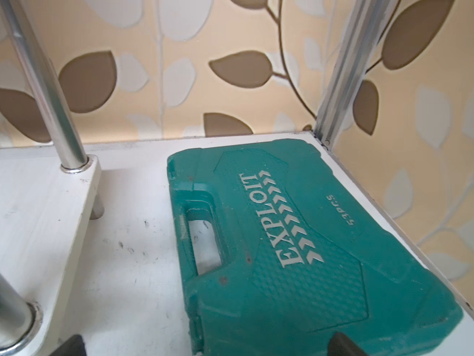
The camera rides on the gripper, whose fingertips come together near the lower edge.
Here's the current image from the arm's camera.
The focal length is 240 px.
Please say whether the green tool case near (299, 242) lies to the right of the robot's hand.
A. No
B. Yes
B.
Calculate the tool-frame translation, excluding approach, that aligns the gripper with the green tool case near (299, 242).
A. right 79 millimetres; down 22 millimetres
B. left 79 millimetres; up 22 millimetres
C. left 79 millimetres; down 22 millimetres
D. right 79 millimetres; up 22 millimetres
A.
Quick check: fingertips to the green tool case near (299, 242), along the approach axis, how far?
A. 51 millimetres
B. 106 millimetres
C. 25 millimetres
B.
